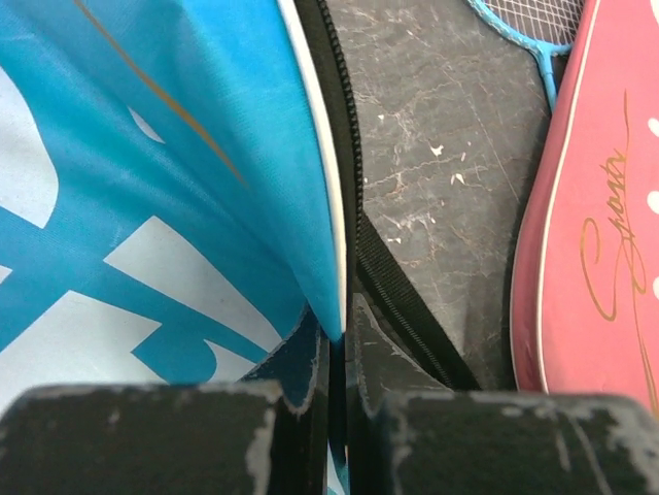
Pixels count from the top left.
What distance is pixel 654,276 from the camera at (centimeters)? 30.1 cm
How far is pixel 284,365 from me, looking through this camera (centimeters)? 8.8 cm
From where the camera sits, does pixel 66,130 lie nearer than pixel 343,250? no
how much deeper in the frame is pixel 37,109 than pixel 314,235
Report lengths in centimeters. 9.2 cm
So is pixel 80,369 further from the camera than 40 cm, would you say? no
